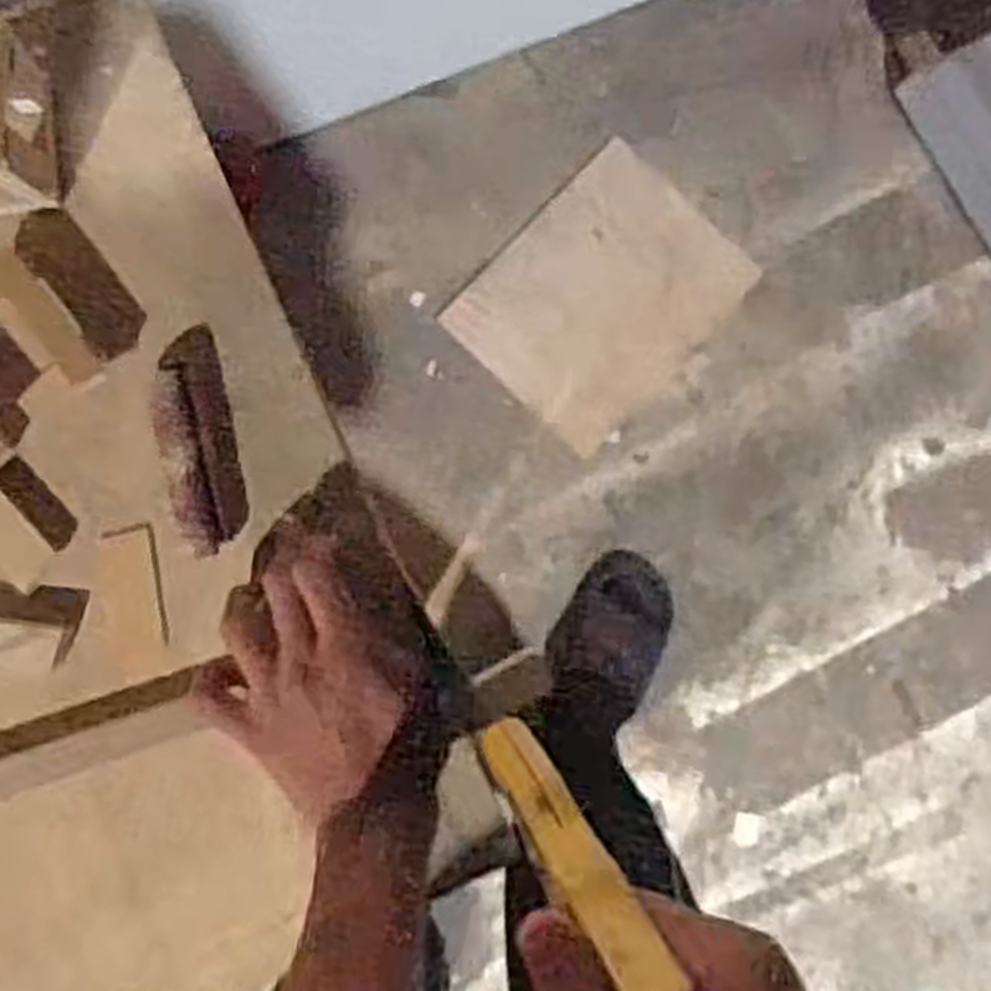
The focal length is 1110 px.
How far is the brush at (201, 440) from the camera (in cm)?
58.9
